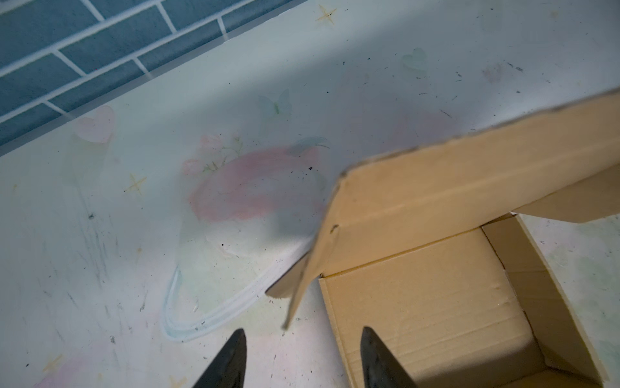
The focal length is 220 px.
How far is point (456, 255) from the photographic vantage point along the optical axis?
0.795 ft

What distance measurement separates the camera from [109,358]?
23.7 cm

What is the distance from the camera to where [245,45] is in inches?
11.92

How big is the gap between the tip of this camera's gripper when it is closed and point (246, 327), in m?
0.17

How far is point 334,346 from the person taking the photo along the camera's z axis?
0.23 metres

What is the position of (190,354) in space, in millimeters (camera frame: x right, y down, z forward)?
(-121, 144, 236)

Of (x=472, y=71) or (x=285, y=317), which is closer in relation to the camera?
(x=285, y=317)

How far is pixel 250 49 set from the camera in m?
0.30

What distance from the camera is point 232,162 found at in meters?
0.27

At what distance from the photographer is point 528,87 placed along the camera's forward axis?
28.5 centimetres

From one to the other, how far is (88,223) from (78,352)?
5.29 inches

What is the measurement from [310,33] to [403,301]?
0.35m

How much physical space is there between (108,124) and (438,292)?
446mm

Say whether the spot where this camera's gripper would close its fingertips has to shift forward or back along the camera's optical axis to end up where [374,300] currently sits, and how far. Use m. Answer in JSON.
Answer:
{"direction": "forward", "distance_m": 0.142}

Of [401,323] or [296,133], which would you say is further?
[296,133]

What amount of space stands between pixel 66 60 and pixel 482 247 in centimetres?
52.8

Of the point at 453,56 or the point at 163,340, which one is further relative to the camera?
the point at 453,56

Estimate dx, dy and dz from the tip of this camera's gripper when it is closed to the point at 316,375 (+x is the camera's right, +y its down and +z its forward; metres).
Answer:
(0.017, 0.110, 0.136)

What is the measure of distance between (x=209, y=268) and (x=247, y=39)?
0.956ft

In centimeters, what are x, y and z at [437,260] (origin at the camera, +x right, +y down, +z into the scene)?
(15.2, 5.0, 24.2)

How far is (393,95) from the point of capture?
286 mm

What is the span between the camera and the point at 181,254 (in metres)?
0.26

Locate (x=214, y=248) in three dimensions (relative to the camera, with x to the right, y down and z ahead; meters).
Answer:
(-0.102, 0.040, 0.255)

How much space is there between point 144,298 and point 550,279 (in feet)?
1.34

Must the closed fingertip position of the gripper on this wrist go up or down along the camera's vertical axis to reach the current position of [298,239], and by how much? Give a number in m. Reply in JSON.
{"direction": "up", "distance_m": 0.021}
